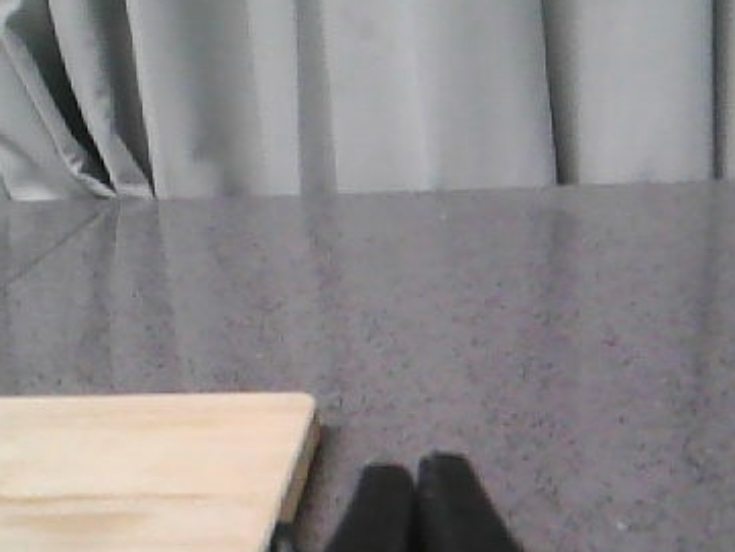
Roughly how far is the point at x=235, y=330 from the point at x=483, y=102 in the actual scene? Roughly 0.282 meters.
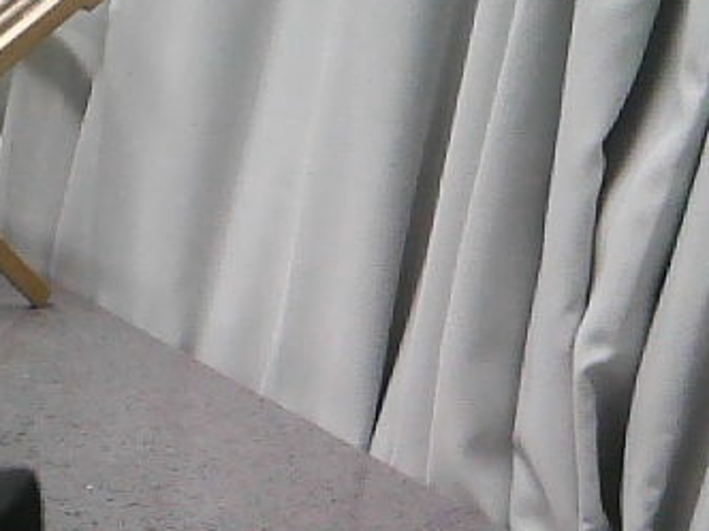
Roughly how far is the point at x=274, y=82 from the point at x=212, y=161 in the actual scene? Roughly 0.082 meters.
